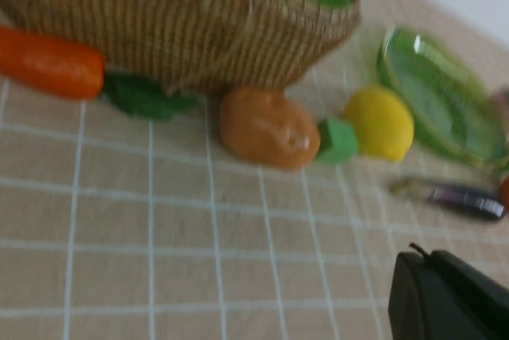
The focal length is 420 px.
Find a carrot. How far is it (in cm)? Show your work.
Pixel: (56, 65)
Endpoints: (19, 81), (32, 33)
Size in the image = √((32 − 19)² + (81 − 33)²) = 50 px
Real size ≈ 3.4 cm
Distance from the camera = focal length × real size ÷ size in the image = 420 × 3.4 ÷ 50 = 28.6 cm
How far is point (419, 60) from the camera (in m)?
0.640
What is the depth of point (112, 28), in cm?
28.7
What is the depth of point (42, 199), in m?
0.270
